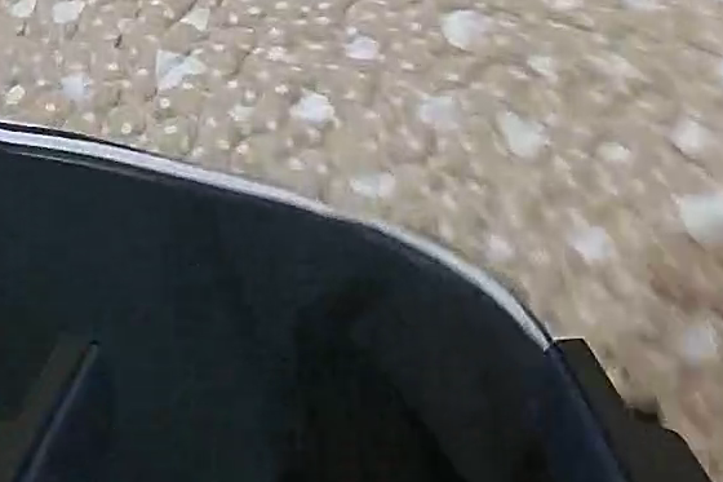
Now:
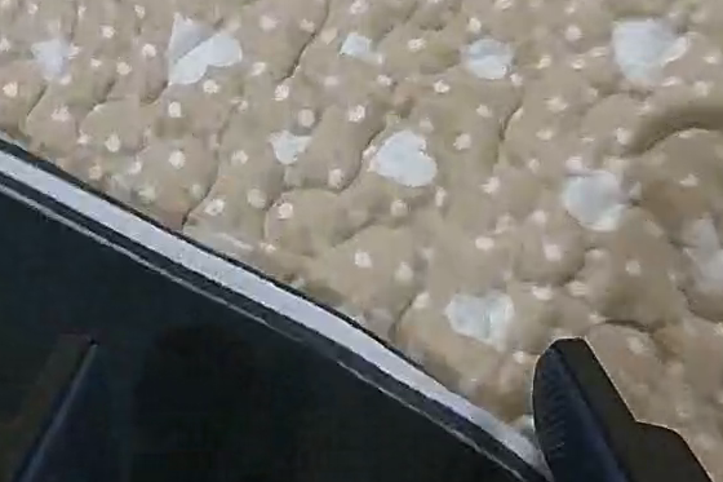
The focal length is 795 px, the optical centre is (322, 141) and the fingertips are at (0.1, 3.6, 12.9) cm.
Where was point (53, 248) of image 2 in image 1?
[97, 184]
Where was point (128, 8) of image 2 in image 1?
[125, 50]
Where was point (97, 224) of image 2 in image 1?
[132, 166]
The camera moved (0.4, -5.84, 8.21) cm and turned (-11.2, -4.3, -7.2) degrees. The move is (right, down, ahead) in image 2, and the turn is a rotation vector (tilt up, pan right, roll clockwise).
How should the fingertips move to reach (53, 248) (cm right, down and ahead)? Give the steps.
Same point in image 1: (97, 184)
Lens distortion: small
Corrected for the turn = (97, 184) rotated by (11.2, 4.3, 7.2) degrees = (164, 4)
Disparity in y = 4 - 248 = -244 px
Pixels from centre = 4 - 141 = -137 px
Depth = (focal length * move down - pixels from centre * move ahead) / disparity = (795 * (-5.84) - (-137) * 8.21) / (-244) = (-4642.8 - (-1124.77)) / (-244) = -3518.03 / (-244) = 14.4 cm
Right of the camera ~ -5.1 cm
Down from the camera ~ 2.0 cm
Offset = (right, down, depth) - fingertips = (-5.1, 2.0, 14.4) - (0.1, 3.6, 12.9) = (-5.2, -1.6, 1.5) cm
Between the fingers? no
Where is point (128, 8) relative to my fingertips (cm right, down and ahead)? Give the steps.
Same point in image 1: (125, 50)
Lens distortion: small
Corrected for the turn = (125, 50) rotated by (11.2, 4.3, 7.2) degrees = (203, -132)
Disparity in y = -132 - 8 = -140 px
Pixels from centre = -132 - 141 = -273 px
Depth = (focal length * move down - pixels from centre * move ahead) / disparity = (795 * (-5.84) - (-273) * 8.21) / (-140) = (-4642.8 - (-2241.33)) / (-140) = -2401.47 / (-140) = 17.2 cm
Right of the camera = (x - centre x) * depth / focal length = (128 - 322) * 17.2 / 795 = -4.2 cm
Down from the camera = (y - centre y) * depth / focal length = (8 - 141) * 17.2 / 795 = -2.9 cm
Offset = (right, down, depth) - fingertips = (-4.2, -2.9, 17.2) - (0.1, 3.6, 12.9) = (-4.3, -6.5, 4.3) cm
Between the fingers? no
